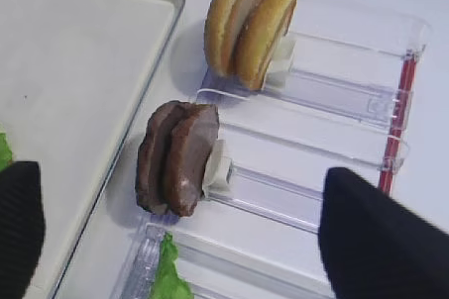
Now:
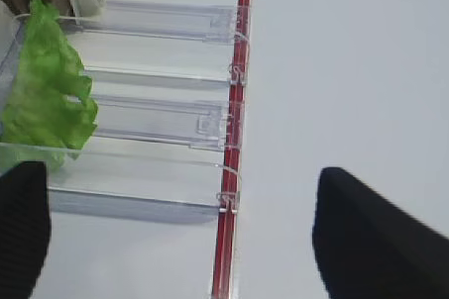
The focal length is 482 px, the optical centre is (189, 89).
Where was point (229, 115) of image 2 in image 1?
out of view
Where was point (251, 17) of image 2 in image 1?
hidden
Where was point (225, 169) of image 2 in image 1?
out of view
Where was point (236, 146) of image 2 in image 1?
out of view
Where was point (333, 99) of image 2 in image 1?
out of view
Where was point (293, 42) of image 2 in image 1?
hidden
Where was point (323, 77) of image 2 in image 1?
out of view
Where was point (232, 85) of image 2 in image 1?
out of view
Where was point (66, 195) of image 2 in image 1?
out of view
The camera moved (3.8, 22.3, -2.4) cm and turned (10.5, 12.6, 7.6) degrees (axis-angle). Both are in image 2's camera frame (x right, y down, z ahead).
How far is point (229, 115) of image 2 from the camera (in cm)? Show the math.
In image 1: out of view, so can't triangulate
Estimated depth ≈ 35.8 cm
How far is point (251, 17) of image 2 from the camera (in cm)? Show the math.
In image 1: hidden, so can't triangulate
Estimated depth ≈ 42.0 cm
